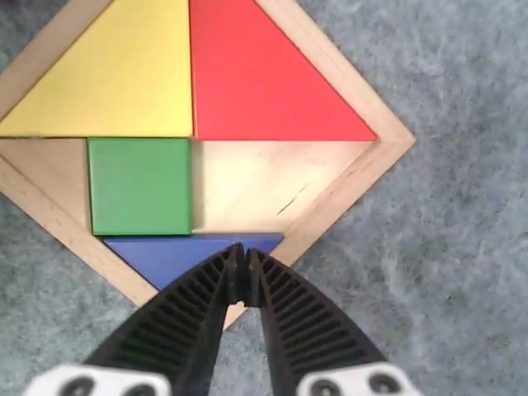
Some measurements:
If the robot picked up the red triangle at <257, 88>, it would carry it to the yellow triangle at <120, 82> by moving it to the left in the frame.
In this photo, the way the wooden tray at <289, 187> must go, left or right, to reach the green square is left.
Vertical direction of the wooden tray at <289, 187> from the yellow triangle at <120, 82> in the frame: down
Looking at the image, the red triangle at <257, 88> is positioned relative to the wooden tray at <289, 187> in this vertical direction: up.
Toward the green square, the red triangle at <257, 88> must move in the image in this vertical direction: down.
